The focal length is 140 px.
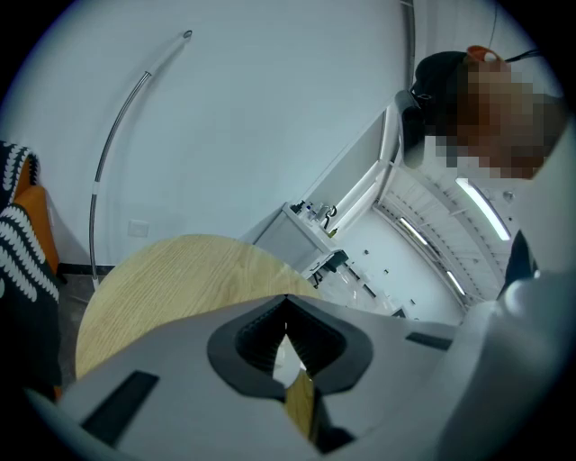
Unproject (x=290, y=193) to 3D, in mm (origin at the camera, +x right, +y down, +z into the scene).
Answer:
(18, -288, 1041)

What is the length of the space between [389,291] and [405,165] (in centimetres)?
463.8

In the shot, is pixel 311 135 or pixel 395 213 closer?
pixel 311 135

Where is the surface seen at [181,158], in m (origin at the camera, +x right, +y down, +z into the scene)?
(-0.425, -0.287, 0.422)

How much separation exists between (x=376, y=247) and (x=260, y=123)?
542.7 centimetres

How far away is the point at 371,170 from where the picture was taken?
7.683ft

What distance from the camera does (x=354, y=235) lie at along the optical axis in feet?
16.180

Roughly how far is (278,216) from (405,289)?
599.5cm

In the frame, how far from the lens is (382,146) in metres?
1.862

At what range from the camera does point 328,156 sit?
1.123 meters

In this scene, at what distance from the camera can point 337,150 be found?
1176mm

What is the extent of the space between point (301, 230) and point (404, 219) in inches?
201.16

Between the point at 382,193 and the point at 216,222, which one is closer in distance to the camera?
the point at 216,222

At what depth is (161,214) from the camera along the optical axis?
466mm

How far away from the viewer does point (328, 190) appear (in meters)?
1.738

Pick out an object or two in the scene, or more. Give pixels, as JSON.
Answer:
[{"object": "thin curved metal rod", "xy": [113, 132]}]

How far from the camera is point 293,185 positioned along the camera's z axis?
101.6cm

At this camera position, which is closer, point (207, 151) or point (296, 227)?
point (207, 151)
